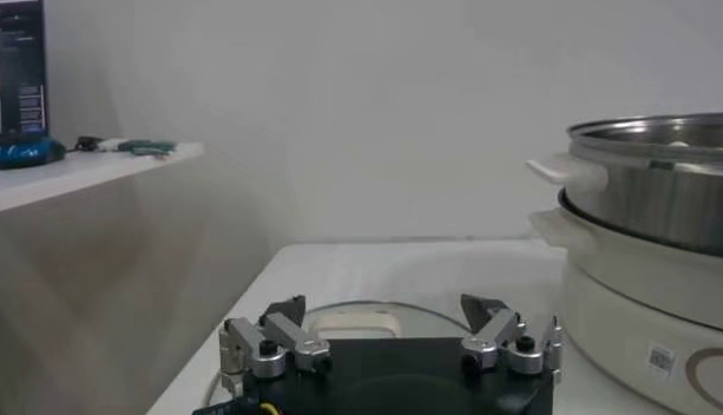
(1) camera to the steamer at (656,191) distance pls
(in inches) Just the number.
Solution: 10.9
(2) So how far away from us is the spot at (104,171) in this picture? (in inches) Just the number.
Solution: 16.6
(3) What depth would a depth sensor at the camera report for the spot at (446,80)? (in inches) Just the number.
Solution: 25.1
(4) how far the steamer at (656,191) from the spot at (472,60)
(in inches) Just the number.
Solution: 16.3
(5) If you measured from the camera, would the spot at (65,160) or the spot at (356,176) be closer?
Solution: spot at (65,160)
